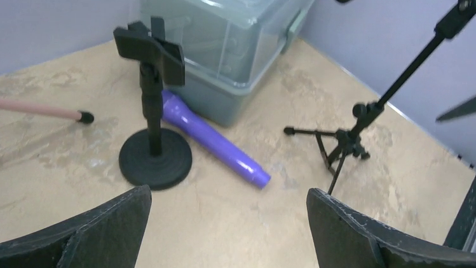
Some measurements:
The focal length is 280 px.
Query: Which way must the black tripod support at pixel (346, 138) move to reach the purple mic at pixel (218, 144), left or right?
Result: left
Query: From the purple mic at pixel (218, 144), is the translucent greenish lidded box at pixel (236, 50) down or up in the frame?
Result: up
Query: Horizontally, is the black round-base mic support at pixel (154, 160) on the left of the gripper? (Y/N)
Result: Y
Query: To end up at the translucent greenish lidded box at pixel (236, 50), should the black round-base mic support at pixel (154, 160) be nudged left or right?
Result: right
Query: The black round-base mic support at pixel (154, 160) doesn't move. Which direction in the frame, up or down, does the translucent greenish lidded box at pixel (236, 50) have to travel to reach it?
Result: down
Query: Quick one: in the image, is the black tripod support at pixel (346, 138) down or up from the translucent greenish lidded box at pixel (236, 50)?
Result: down
